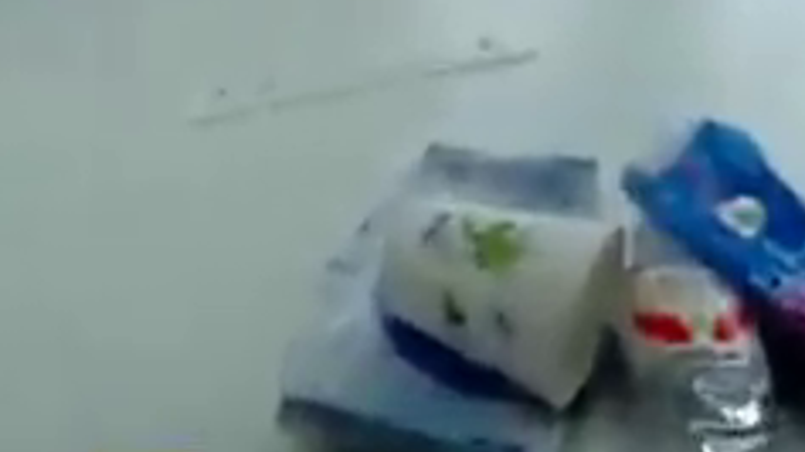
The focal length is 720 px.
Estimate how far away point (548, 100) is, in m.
0.534
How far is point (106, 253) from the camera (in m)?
0.338
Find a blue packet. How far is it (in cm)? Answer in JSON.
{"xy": [711, 195], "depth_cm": 31.4}
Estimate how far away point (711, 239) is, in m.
0.290
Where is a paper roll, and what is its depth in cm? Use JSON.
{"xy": [507, 287], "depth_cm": 25.7}
